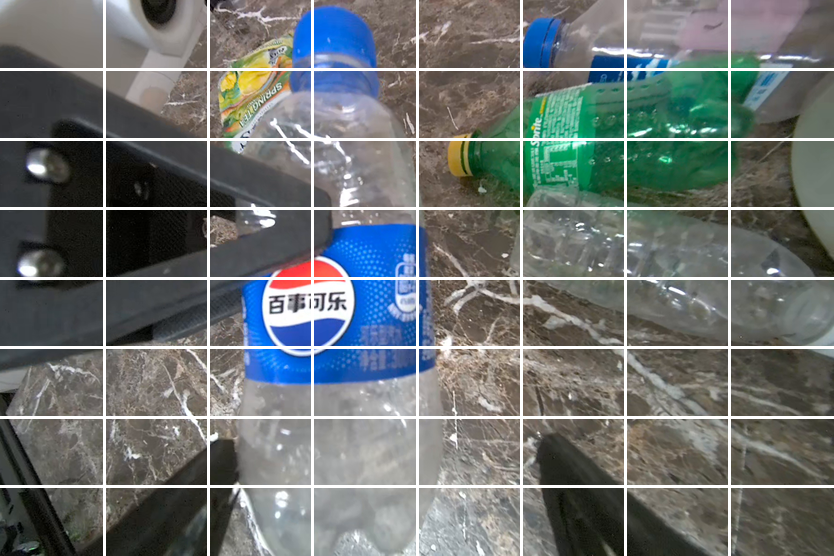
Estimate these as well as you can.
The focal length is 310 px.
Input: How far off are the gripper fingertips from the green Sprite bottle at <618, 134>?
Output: roughly 190 mm
